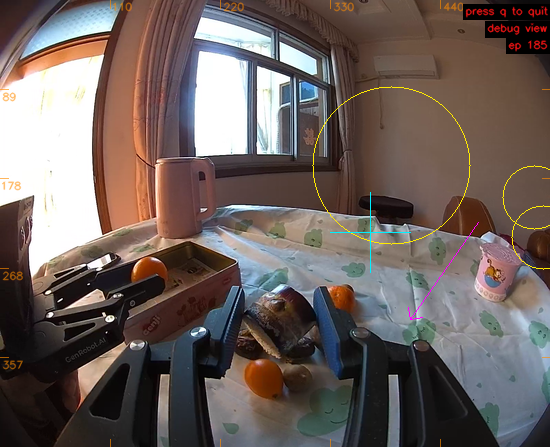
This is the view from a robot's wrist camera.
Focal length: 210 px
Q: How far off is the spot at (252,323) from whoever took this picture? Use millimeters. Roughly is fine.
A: 101
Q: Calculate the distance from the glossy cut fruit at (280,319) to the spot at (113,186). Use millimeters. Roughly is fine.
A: 1239
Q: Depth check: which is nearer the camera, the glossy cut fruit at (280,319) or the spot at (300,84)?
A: glossy cut fruit at (280,319)
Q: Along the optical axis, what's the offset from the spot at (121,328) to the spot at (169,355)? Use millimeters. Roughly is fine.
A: -36
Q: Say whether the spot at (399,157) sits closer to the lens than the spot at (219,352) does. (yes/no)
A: No.
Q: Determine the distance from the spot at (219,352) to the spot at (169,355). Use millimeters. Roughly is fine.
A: 20
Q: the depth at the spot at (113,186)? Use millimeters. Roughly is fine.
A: 882
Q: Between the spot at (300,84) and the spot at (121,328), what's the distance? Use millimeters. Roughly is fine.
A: 2360
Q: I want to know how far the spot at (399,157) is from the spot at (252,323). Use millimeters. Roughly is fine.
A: 2624
